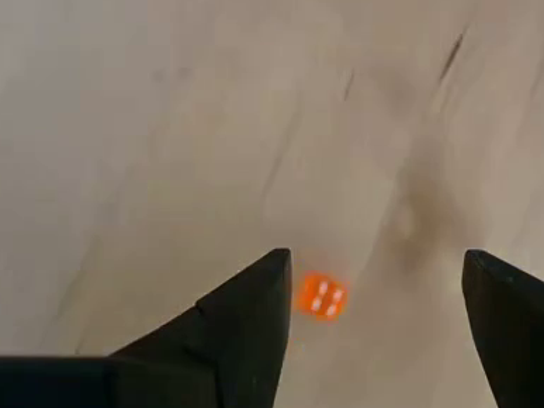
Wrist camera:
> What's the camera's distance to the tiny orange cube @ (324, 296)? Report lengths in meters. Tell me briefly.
Approximately 0.181 m.
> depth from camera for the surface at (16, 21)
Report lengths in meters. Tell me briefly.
The depth is 0.165 m.
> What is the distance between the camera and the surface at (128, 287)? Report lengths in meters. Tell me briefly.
Depth: 0.168 m.
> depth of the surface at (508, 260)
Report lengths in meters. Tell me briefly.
The depth is 0.203 m.
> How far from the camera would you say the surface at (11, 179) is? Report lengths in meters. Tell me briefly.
It's roughly 0.162 m from the lens.
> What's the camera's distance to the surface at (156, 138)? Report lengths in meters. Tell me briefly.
I'd say 0.173 m.
